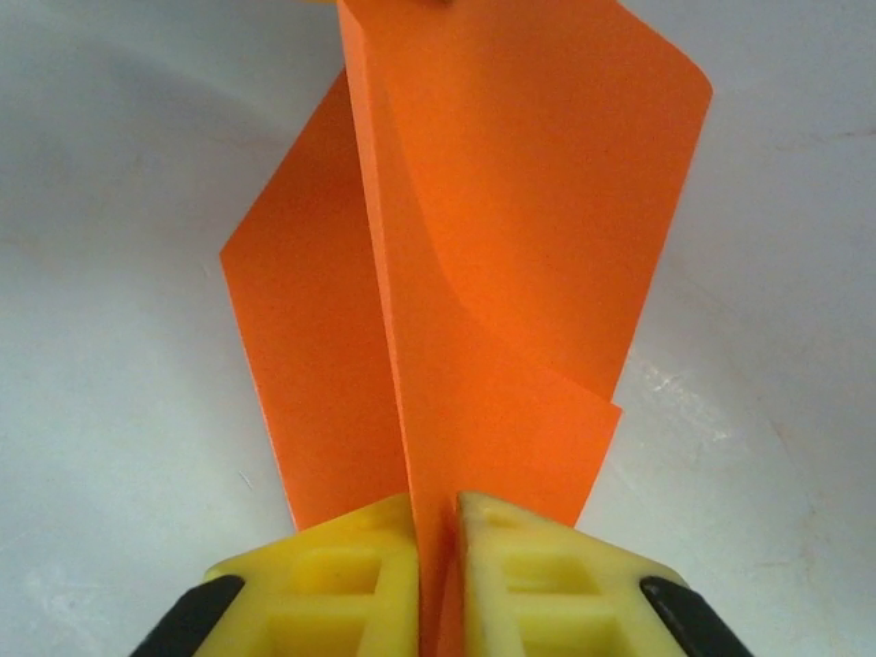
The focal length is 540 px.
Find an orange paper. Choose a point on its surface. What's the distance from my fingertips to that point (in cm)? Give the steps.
Where the fingertips would meet: pixel (443, 520), depth ≈ 9.4 cm
Orange paper: pixel (527, 130), depth ≈ 14.6 cm
Ahead = object depth - fingertip depth = 14.6 - 9.4 = 5.2 cm
Right of the fingertips ≈ 2.4 cm
Down from the fingertips ≈ -8.8 cm
Total distance = sqrt(ahead^2 + right^2 + down^2) = sqrt(5.2^2 + 2.4^2 + (-8.8)^2) = 10.5 cm
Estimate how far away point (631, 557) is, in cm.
6.8
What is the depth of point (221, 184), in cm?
13.7
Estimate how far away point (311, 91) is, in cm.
14.8
